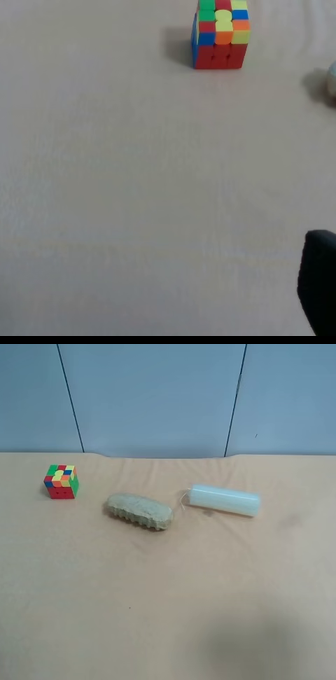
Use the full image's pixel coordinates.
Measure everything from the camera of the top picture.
You point straight at the cube near (220,36) after moving 5 inches right and 1 inch up.
Moving straight along its axis, the tool tip reaches the level of the cube near (220,36) after 15 inches.
